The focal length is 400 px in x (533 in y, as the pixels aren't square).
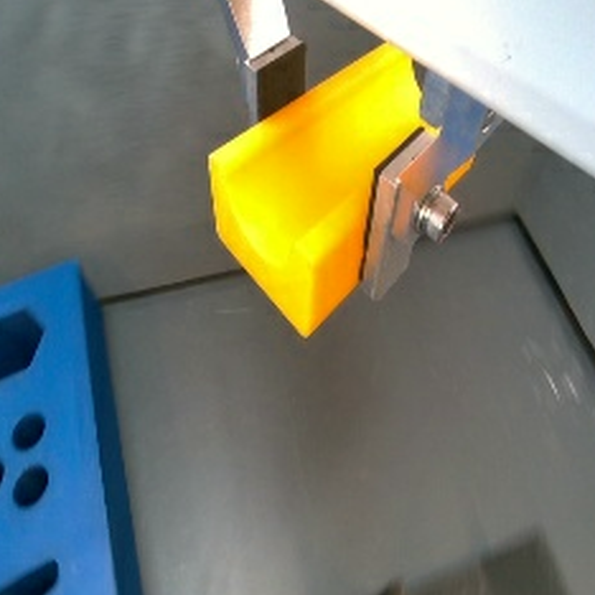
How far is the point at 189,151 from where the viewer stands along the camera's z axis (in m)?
0.326

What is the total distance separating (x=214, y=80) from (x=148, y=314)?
15.5 centimetres

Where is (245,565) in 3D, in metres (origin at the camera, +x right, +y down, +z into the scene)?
(-0.033, 0.129, 0.254)

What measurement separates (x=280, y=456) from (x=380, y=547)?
8.0cm

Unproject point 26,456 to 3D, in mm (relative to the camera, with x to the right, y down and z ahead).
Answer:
(-159, 70, 232)

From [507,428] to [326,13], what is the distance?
0.284 meters

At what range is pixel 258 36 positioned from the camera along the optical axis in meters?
0.131

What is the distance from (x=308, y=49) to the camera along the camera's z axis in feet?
1.075

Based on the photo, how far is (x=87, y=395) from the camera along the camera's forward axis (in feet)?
0.820

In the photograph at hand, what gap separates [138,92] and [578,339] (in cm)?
39.2

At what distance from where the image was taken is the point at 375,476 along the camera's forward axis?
28.0cm

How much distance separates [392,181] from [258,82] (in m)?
0.058

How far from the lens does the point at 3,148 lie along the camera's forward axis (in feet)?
0.993

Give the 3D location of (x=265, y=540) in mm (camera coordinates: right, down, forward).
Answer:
(-21, 120, 261)

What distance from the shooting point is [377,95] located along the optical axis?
0.164m

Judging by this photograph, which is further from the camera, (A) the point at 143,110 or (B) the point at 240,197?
(A) the point at 143,110

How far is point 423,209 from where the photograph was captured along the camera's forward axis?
11.3 centimetres

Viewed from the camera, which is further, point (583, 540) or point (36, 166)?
point (36, 166)

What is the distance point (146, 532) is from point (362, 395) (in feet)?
0.550

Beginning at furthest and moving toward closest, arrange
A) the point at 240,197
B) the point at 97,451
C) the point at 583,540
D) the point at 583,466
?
the point at 583,466
the point at 583,540
the point at 97,451
the point at 240,197

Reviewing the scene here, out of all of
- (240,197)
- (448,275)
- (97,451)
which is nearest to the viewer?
(240,197)

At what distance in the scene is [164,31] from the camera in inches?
12.14

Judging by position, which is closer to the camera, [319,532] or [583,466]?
[319,532]
